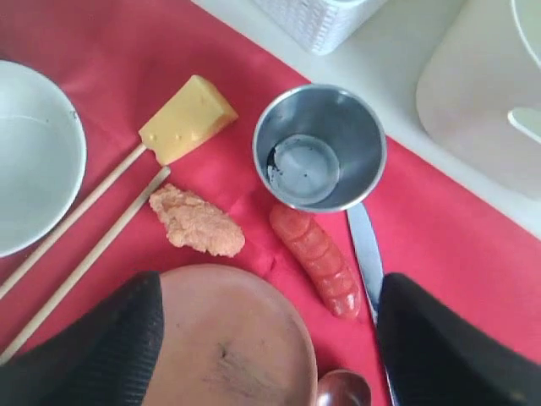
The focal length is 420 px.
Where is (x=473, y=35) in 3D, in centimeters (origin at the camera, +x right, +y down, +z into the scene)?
(11.0, -8.1, 22.6)

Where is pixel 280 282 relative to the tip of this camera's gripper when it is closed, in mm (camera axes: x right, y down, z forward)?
(7, 36, 185)

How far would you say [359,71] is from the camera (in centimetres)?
33.3

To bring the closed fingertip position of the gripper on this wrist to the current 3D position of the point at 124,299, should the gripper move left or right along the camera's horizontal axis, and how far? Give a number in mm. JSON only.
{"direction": "left", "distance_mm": 35}

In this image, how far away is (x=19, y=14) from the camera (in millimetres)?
322

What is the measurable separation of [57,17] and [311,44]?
196 millimetres

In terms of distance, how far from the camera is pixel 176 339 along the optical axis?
29.2 centimetres

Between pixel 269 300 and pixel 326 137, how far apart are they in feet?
0.409

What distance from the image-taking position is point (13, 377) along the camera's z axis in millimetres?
67

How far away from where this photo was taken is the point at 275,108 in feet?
0.817

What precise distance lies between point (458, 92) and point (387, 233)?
0.111m

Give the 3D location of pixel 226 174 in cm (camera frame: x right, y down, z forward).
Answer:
(-3.2, -0.9, 31.5)

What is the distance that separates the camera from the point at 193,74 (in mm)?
322

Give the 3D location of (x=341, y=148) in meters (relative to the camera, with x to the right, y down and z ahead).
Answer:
(0.052, -0.028, 0.300)

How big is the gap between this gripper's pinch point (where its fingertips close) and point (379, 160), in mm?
145

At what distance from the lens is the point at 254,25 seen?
0.333 meters

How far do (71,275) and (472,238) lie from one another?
0.292 meters

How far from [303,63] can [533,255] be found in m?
0.224

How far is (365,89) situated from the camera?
33.1cm

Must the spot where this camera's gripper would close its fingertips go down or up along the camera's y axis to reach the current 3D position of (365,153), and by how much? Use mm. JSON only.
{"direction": "up", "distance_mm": 55}

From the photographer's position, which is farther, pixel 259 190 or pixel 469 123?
pixel 259 190

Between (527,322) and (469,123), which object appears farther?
(527,322)

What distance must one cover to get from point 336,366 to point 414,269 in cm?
9.0

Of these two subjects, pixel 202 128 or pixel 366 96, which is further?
pixel 366 96

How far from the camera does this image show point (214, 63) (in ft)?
1.061
